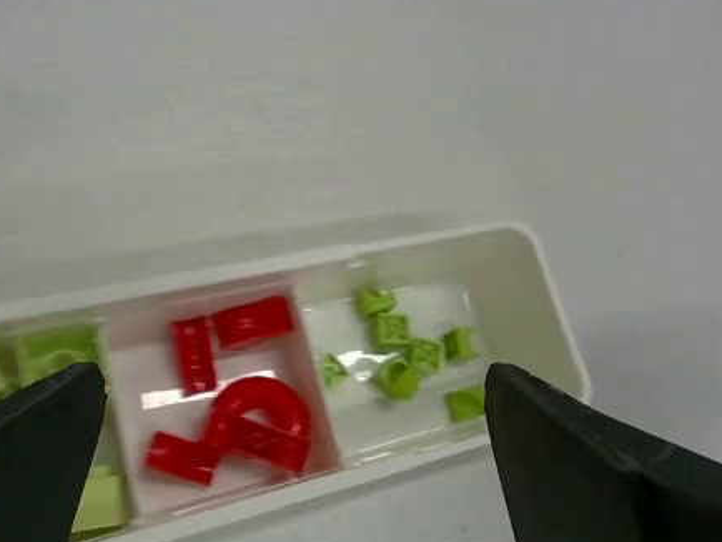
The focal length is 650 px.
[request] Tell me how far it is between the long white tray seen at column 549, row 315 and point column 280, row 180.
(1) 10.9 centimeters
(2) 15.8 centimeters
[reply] 2
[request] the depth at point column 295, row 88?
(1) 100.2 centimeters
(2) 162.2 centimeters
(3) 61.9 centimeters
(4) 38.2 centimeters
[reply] 4
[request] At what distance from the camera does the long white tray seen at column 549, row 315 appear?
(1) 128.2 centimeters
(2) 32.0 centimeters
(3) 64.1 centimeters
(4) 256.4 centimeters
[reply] 2
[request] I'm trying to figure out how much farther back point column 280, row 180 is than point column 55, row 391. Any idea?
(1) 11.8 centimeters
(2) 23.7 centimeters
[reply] 2
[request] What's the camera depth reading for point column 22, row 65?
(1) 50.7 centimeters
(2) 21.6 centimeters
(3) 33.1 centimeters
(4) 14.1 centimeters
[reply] 3
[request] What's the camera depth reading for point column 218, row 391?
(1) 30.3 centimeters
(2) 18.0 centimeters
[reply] 1
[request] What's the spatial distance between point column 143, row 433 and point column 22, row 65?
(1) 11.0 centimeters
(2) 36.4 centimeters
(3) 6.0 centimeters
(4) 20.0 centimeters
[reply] 4
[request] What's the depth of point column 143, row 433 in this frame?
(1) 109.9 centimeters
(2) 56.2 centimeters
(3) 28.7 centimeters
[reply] 3
